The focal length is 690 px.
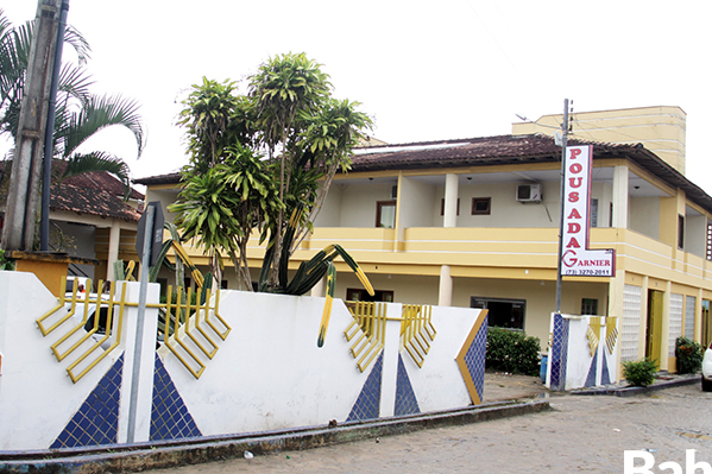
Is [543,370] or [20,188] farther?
[543,370]

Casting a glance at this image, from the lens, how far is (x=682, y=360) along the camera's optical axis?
78.8 feet

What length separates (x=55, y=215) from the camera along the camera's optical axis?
2396 cm

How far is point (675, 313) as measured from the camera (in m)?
24.9

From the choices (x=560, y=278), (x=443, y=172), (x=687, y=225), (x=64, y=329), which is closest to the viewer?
(x=64, y=329)

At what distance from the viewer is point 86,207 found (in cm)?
2558

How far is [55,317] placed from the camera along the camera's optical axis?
6020 mm

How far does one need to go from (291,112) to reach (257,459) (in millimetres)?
4829

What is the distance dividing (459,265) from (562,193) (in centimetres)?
482

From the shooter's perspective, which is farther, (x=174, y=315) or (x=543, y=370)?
(x=543, y=370)

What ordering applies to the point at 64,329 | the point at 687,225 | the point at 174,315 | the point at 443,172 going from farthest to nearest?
the point at 687,225 > the point at 443,172 > the point at 174,315 > the point at 64,329

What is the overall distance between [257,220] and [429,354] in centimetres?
340

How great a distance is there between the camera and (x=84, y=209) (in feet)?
82.1

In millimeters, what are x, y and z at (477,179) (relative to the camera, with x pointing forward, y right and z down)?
(23688, 4137, -1955)

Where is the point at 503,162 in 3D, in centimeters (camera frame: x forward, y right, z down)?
(2132, 452, -231)

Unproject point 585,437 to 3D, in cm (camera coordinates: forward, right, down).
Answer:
(1040, 341, 299)

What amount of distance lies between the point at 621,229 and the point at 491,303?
211 inches

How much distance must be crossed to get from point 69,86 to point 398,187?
15.2 meters

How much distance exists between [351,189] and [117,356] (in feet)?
66.4

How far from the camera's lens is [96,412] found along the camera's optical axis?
6.32 metres

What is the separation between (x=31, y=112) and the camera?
665cm

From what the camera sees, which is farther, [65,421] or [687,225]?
[687,225]

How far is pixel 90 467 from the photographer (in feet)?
18.9
